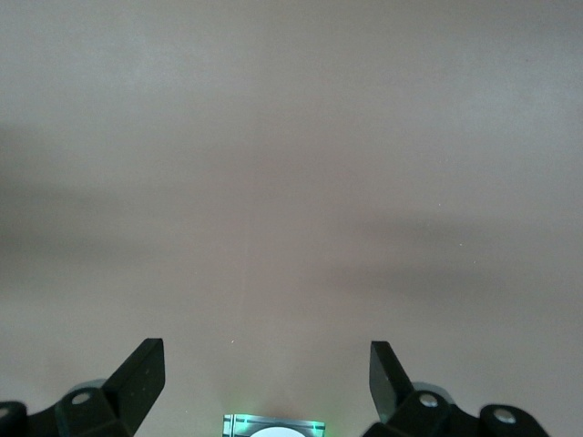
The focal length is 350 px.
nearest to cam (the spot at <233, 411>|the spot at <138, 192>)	The spot at <138, 192>
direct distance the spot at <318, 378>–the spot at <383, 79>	522 millimetres
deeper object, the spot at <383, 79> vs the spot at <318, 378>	The spot at <318, 378>
